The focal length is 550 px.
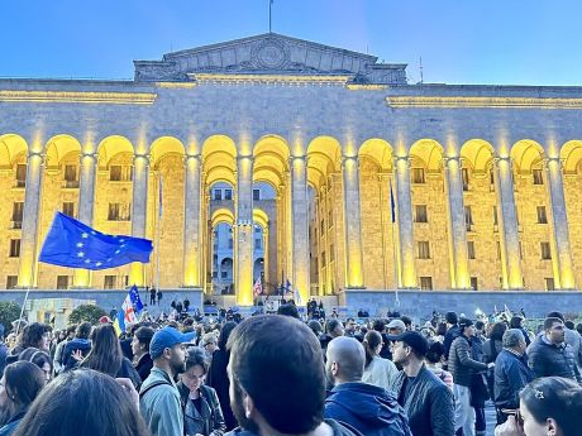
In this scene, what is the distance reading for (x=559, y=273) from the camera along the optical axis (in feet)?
125

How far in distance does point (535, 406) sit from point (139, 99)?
124 ft

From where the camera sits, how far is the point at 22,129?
36.2m

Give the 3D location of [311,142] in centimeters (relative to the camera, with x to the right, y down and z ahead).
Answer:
(141, -528, 3855)

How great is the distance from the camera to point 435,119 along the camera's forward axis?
39.8 meters

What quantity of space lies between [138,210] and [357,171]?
15.0 meters

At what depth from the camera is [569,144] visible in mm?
40974

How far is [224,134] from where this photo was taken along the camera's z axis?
37994 mm

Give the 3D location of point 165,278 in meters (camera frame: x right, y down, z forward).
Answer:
(-9.21, 4.44, 39.74)

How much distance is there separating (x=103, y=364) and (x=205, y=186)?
4154cm

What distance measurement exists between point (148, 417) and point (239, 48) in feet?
127

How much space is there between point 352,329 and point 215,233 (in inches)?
2423

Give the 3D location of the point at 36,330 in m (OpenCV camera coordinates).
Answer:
(-3.55, 1.57, 7.42)

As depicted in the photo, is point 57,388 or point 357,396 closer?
point 57,388

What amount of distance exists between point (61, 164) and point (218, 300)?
612 inches

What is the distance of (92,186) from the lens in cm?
3601

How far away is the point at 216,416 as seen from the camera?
5.12 metres

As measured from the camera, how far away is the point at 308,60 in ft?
133

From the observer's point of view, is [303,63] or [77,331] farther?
[303,63]

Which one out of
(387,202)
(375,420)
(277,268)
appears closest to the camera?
(375,420)

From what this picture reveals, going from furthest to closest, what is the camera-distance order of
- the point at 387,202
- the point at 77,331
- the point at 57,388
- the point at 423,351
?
the point at 387,202
the point at 77,331
the point at 423,351
the point at 57,388

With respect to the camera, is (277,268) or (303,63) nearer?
(303,63)

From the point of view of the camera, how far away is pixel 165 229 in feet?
133
